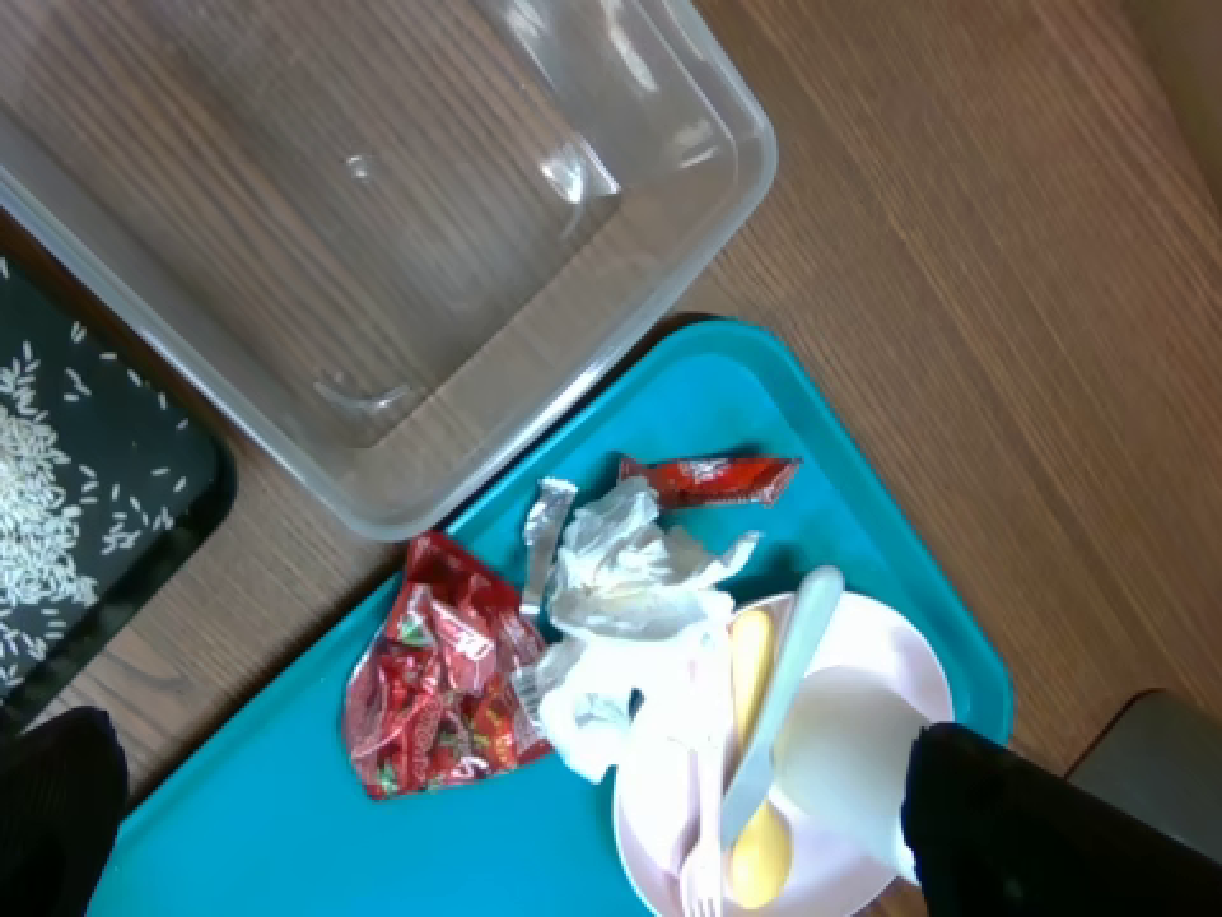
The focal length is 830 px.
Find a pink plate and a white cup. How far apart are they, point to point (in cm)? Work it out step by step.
Pink plate: pixel (874, 640), depth ≈ 40.4 cm
White cup: pixel (846, 739), depth ≈ 37.2 cm
Offset across the image ≈ 4.6 cm
Depth offset = 40.4 − 37.2 = 3.2 cm
Total distance = √(offset across the image² + depth offset²) = √(4.6² + 3.2²) = 5.6 cm
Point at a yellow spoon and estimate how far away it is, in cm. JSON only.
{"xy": [759, 854], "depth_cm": 41.3}
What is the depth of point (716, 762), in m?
0.387
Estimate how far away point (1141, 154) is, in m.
0.423
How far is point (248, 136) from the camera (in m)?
0.313
